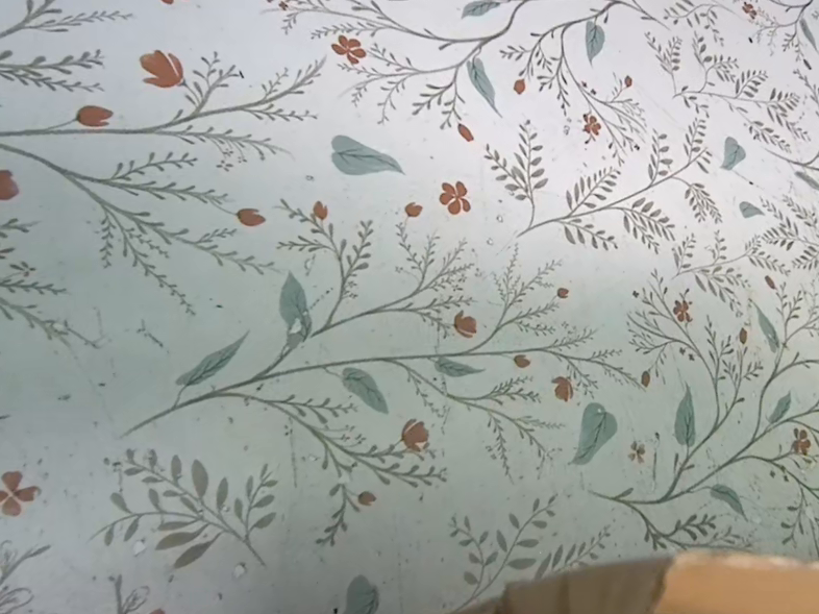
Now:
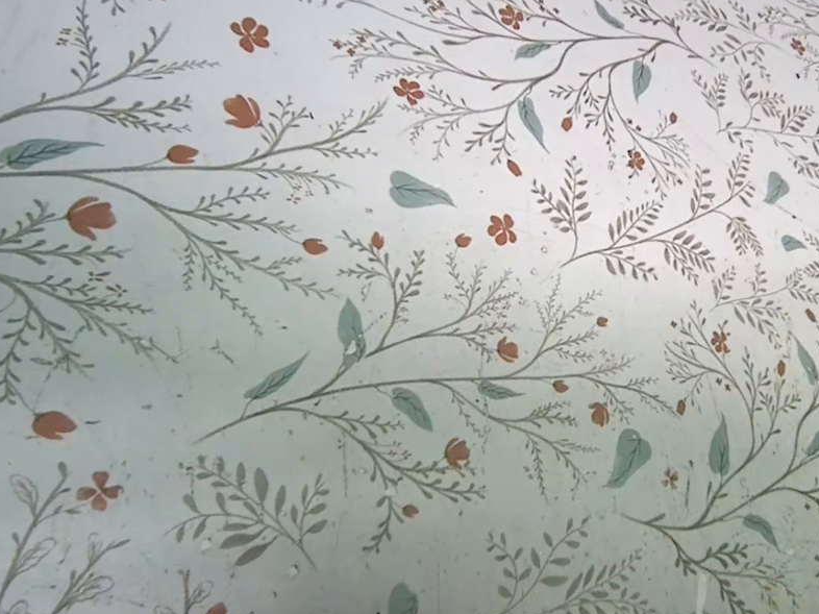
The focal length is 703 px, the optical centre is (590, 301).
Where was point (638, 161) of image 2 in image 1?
[594, 125]
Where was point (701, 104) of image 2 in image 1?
[656, 68]
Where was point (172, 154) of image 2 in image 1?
[82, 116]
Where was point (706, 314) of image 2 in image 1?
[668, 283]
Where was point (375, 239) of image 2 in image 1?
[318, 208]
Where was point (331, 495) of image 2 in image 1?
[279, 486]
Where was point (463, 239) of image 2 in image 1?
[413, 208]
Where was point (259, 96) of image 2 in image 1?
[182, 52]
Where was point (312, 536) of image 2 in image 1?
[259, 531]
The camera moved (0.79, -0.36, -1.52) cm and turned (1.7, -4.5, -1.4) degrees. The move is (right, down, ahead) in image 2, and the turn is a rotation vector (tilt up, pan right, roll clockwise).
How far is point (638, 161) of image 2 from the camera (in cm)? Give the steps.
Match in image 1: (594, 125)
Lens distortion: small, but non-square pixels can throw off triangulation
Depth by eye ≈ 42.7 cm
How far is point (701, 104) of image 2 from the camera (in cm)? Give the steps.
Match in image 1: (656, 68)
Lens distortion: small, but non-square pixels can throw off triangulation
Depth by eye ≈ 47.5 cm
